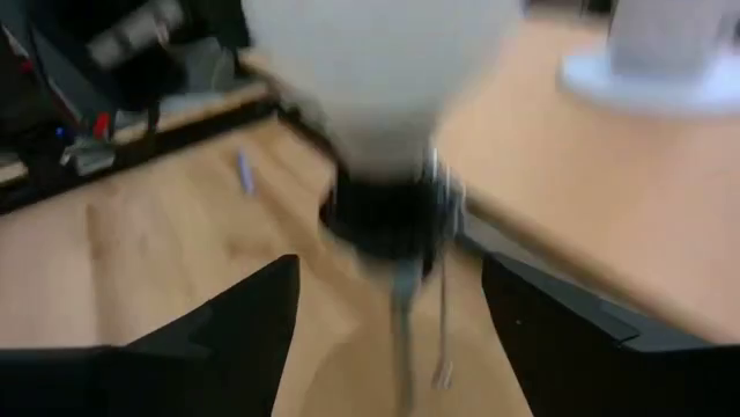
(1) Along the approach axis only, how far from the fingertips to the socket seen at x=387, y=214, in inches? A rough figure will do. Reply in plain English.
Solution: In the gripper's forward direction, the gap from the tips to the socket seen at x=387, y=214 measures 2 inches.
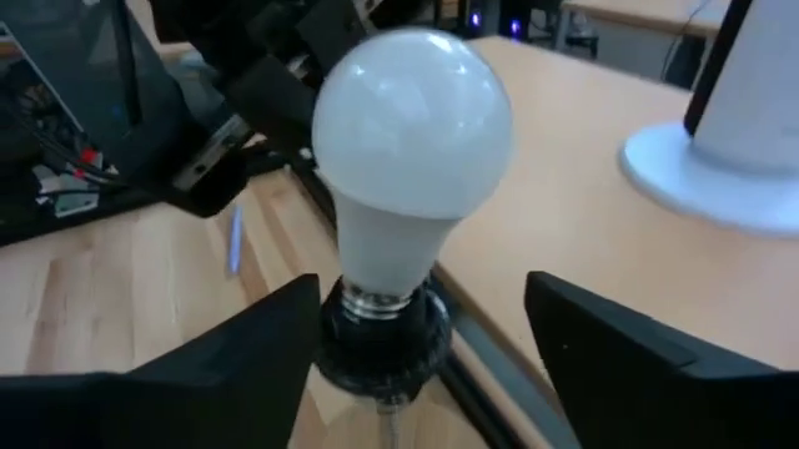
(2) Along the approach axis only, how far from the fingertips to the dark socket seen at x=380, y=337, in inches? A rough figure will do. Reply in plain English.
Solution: In the gripper's forward direction, the gap from the tips to the dark socket seen at x=380, y=337 measures 2 inches.
